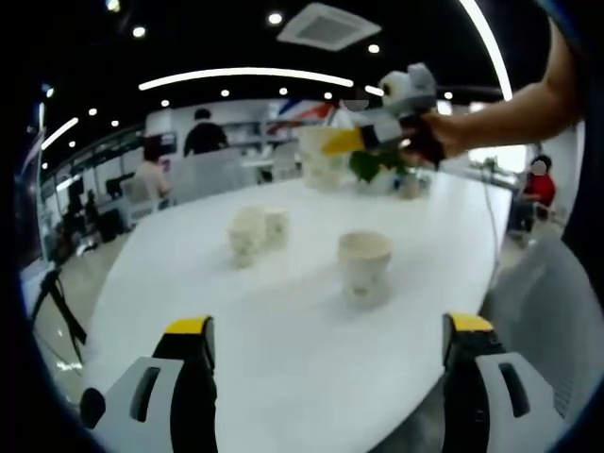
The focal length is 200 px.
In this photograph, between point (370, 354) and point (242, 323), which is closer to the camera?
point (370, 354)

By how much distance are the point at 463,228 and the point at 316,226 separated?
449 millimetres

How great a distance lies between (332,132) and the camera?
22.6 centimetres

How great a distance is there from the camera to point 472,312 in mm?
227

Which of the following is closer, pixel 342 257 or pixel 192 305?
pixel 342 257

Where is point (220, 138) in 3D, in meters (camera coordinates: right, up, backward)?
(-1.209, 1.114, -1.989)

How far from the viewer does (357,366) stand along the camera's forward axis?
7.35 inches

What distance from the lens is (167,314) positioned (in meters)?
0.240

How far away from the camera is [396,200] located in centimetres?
77.0

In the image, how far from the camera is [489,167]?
279.0cm

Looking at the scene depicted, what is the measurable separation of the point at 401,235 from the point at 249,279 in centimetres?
37.0

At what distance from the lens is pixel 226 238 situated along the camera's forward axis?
50.4 centimetres

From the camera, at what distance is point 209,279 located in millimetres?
337

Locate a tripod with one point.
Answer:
(57, 303)

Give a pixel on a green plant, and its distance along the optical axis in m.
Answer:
(378, 170), 0.788 m

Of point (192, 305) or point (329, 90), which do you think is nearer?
point (192, 305)

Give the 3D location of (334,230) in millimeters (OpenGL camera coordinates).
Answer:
(33, 3, -525)

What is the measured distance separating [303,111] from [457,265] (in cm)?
604.8

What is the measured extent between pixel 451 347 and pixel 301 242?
42.0 cm

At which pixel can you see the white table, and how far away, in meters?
(283, 321), 0.256 meters
